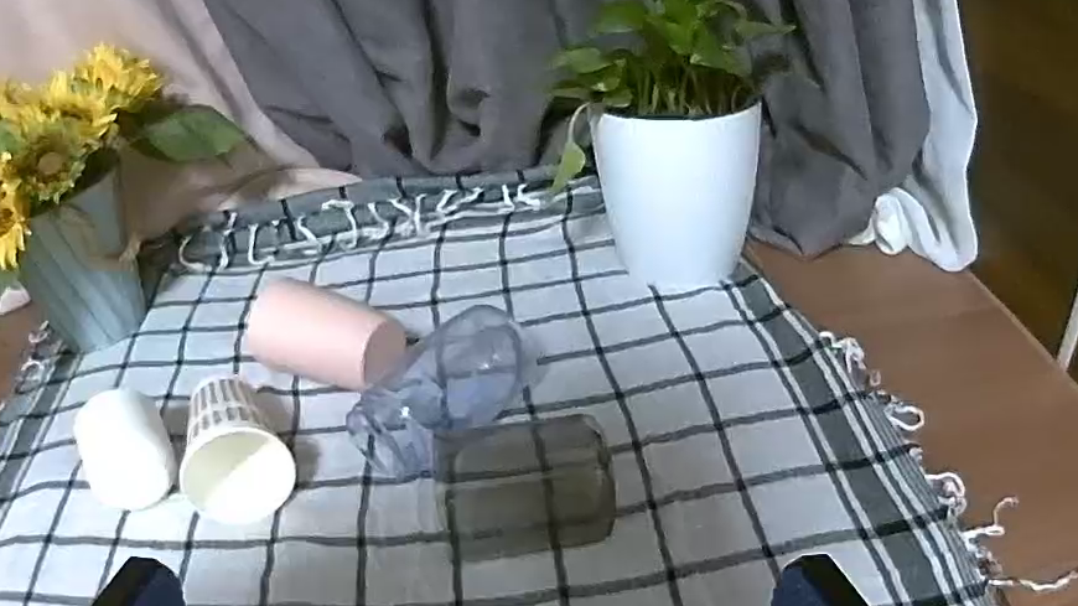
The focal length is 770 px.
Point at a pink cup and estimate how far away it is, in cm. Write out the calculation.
Location: (324, 332)
Endpoints: (314, 381), (339, 295)
Size in pixels = sqrt((339 - 314)^2 + (381 - 295)^2) = 90 px
Actual size ≈ 6.5 cm
Depth = focal length * actual size / size in pixels = 770 * 6.5 / 90 = 55.6 cm
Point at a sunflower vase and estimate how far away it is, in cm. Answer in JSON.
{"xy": [82, 276], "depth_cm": 63.2}
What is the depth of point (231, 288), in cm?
73.7
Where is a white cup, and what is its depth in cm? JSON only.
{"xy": [122, 447], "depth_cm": 46.3}
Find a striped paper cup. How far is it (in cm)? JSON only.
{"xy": [237, 450], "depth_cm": 45.6}
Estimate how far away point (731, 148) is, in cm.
53.6
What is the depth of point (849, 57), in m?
0.518
